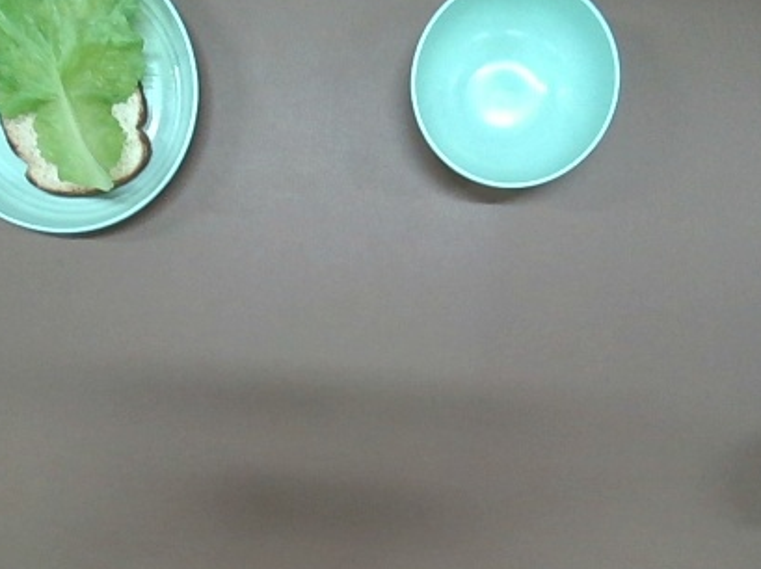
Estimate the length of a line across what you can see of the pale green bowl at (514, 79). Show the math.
Real span ≈ 13.5 cm
Edges: (412, 79), (618, 79)
Span in the image = 618 − 412 = 206 px
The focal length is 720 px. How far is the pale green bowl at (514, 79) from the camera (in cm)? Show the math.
Distance from the camera = focal length × real span / span in the image = 720 × 13.5 / 206 = 47.2 cm
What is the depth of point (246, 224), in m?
0.54
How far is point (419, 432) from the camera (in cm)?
56.4
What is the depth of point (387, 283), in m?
0.55
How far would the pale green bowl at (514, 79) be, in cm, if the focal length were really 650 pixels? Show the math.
Distance from the camera = focal length × real span / span in the image = 650 × 13.5 / 206 = 42.6 cm
